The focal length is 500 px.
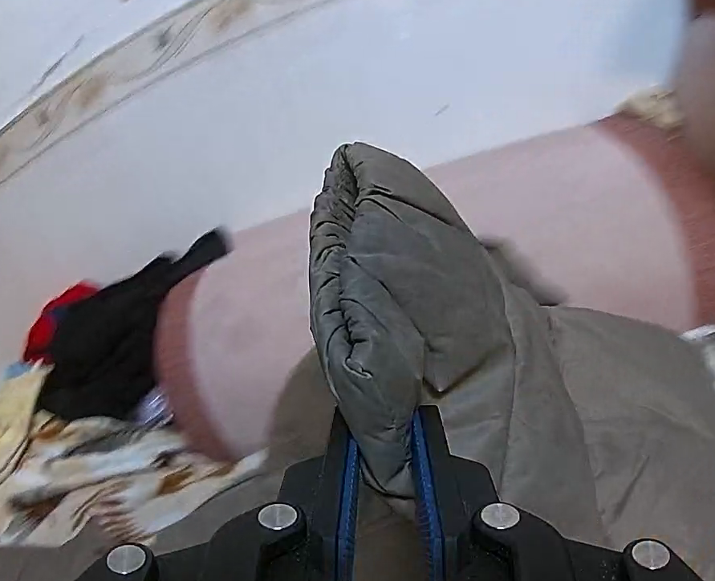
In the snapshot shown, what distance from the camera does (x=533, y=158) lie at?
622mm

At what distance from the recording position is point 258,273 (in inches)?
25.58

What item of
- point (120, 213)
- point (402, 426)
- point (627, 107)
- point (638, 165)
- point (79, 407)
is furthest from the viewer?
point (120, 213)

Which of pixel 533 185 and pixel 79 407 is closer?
pixel 533 185

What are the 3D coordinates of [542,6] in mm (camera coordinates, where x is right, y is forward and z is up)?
(275, 622, 432)

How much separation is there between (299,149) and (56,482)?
0.66 metres

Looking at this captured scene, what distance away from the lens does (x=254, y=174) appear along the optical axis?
2.597 ft

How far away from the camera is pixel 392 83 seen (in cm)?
70.5

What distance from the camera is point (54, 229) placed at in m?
0.87

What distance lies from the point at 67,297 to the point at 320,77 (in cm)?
65.8

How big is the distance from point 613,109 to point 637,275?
0.35 metres

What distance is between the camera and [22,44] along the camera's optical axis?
698 mm

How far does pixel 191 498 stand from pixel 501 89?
0.73 metres

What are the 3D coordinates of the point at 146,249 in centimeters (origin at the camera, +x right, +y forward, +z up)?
(-40.0, 87.3, 7.8)

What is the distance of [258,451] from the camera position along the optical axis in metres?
0.63

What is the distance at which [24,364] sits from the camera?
86.3 cm

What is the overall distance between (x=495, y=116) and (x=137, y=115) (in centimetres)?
59.7

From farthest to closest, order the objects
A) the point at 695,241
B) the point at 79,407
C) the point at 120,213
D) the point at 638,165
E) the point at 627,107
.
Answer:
1. the point at 120,213
2. the point at 79,407
3. the point at 627,107
4. the point at 638,165
5. the point at 695,241

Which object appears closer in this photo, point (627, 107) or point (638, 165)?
point (638, 165)

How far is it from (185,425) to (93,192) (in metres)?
0.48

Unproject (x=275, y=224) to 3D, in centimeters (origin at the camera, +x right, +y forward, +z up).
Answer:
(-13.2, 78.3, 10.6)

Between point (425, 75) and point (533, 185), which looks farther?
point (425, 75)

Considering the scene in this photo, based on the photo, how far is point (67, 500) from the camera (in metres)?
0.60
